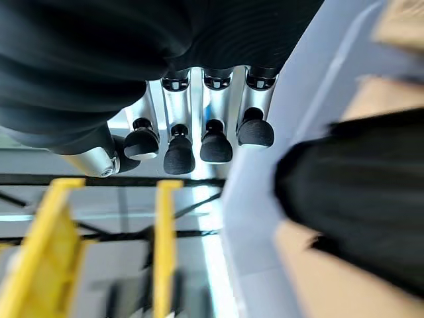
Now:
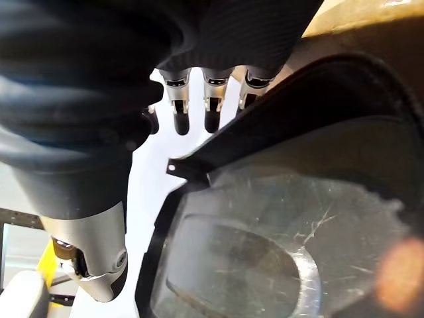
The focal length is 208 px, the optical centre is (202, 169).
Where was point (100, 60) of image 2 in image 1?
on the gripper
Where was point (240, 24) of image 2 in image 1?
on the gripper
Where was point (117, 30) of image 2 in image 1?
on the gripper
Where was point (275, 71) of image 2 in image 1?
on the gripper
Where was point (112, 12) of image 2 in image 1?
on the gripper
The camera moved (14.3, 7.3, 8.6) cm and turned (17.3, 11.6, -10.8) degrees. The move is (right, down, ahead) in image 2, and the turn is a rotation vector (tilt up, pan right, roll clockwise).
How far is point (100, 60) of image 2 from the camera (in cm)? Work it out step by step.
In image 1: it moves with the camera, so can't triangulate
Estimated depth ≈ 4.4 cm
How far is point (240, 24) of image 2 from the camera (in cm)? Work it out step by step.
In image 1: it moves with the camera, so can't triangulate
Estimated depth ≈ 6.1 cm
